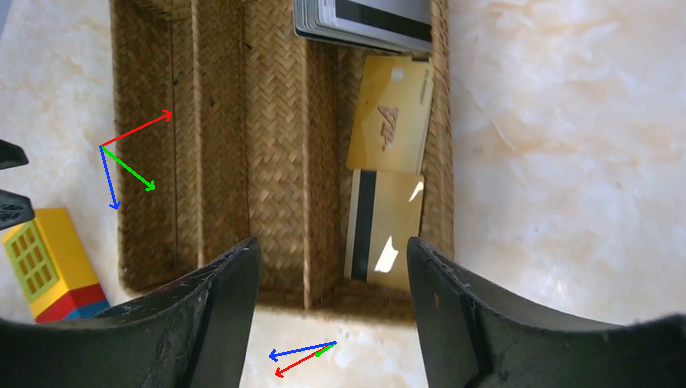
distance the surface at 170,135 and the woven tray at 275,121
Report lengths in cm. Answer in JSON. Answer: {"value_cm": 11.3}
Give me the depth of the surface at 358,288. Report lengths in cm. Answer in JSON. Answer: {"value_cm": 26.9}
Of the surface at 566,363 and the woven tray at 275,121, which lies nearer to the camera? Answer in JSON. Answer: {"value": "surface at 566,363"}
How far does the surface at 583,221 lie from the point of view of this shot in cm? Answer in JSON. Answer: {"value_cm": 22.5}
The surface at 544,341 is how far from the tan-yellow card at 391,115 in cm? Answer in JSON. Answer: {"value_cm": 22.7}
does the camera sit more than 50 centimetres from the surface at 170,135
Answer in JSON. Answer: {"value": false}
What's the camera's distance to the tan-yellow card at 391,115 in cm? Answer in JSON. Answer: {"value_cm": 26.2}
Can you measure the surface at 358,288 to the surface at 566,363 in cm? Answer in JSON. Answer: {"value_cm": 22.6}
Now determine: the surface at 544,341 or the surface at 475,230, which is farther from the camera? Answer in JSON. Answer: {"value": "surface at 475,230"}
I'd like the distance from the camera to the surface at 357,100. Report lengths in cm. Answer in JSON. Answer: {"value_cm": 27.2}
